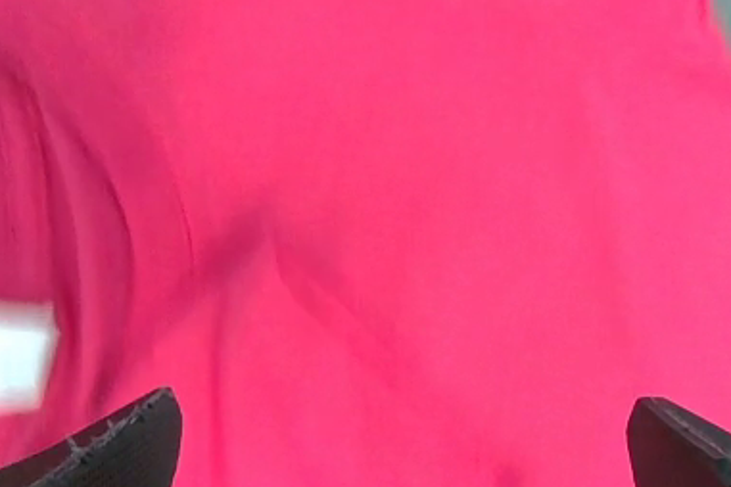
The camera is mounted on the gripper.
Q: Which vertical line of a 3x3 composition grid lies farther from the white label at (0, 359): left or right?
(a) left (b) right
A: b
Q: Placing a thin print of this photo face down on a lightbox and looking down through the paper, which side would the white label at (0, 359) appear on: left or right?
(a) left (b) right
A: b
